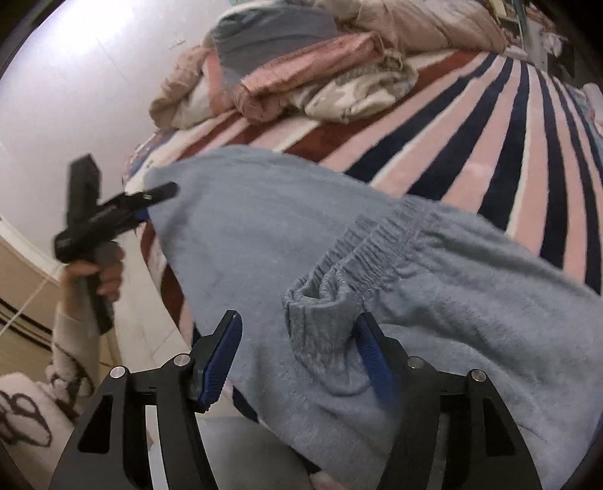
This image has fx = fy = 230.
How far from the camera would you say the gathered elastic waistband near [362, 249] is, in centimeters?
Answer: Approx. 13.9 centimeters
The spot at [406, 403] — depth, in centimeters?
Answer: Approx. 5.4 centimeters
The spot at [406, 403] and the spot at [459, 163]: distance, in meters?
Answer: Approx. 0.238 meters
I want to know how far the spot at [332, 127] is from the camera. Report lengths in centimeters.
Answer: Approx. 28.4 centimeters
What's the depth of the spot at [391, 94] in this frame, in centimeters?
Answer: Approx. 27.4 centimeters
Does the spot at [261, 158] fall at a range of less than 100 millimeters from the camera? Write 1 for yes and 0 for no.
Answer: 0
